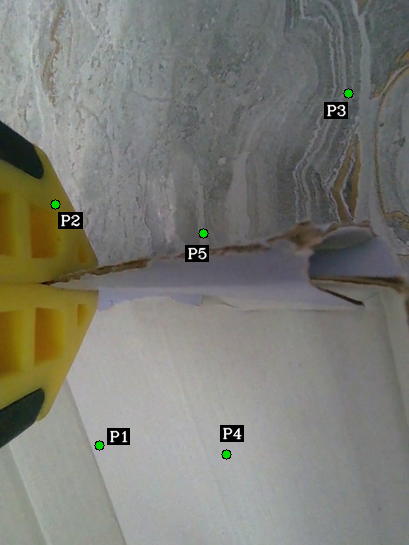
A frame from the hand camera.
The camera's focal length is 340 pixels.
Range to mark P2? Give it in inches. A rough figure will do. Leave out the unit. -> 3
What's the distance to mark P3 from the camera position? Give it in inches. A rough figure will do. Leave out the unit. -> 4
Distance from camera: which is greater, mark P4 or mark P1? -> mark P1
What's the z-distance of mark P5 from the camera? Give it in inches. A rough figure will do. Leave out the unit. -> 5
